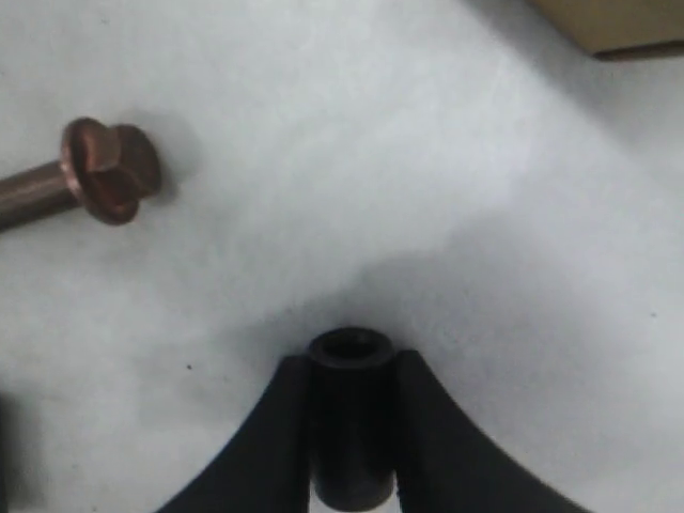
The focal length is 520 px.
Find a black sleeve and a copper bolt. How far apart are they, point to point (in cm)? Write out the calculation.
Black sleeve: pixel (350, 417), depth: about 10.0 cm
Copper bolt: pixel (107, 171), depth: about 9.4 cm
Offset across the image: about 6.3 cm
Depth offset = 10.0 - 9.4 = 0.6 cm
Straight-line distance = sqrt(offset across the image^2 + depth offset^2) = sqrt(6.3^2 + 0.6^2) = 6.3 cm
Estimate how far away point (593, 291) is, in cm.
11.2
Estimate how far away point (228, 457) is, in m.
0.08
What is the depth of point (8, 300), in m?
0.11
